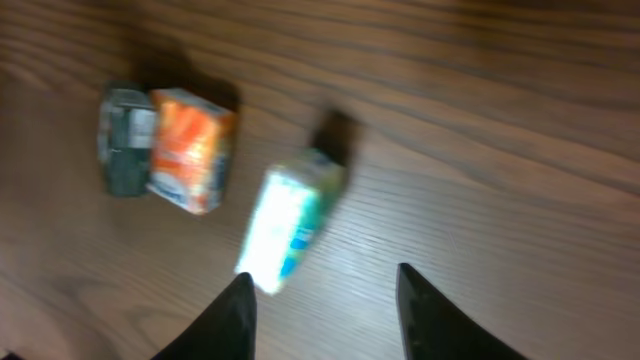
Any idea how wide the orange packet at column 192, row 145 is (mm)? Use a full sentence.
Edge to edge, the orange packet at column 192, row 145 spans 48 mm.
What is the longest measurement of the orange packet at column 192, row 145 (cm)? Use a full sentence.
The longest visible dimension of the orange packet at column 192, row 145 is 7.7 cm.
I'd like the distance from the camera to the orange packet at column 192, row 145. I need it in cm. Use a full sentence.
In camera coordinates, the orange packet at column 192, row 145 has a depth of 20.5 cm.
